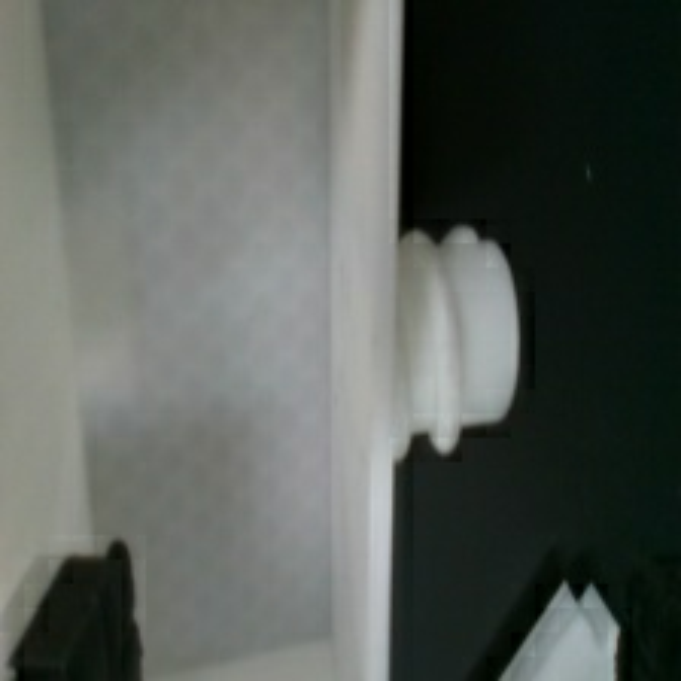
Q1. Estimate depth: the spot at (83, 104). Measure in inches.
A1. 4.0 inches

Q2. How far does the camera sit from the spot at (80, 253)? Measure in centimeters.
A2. 10.5 centimeters

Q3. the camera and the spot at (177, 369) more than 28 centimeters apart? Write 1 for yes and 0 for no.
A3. 0

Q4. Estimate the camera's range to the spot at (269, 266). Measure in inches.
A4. 4.5 inches

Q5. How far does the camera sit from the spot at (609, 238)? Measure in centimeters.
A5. 13.4 centimeters

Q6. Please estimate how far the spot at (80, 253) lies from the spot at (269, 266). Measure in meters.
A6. 0.041 meters

